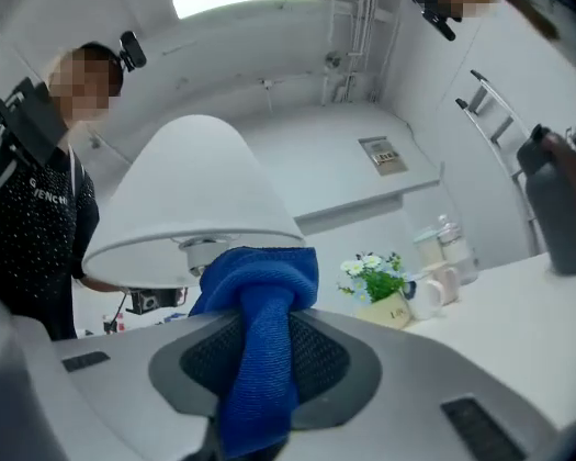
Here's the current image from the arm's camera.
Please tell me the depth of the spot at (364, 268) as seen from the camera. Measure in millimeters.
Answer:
approximately 326 millimeters
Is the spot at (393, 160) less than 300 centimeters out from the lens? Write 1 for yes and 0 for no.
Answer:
1
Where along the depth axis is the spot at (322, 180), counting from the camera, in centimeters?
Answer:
approximately 165.6 centimeters
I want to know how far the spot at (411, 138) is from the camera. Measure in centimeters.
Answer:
approximately 184.5 centimeters
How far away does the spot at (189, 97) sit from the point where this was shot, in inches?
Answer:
approximately 61.0 inches
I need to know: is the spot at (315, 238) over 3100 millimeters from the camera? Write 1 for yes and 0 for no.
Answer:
0
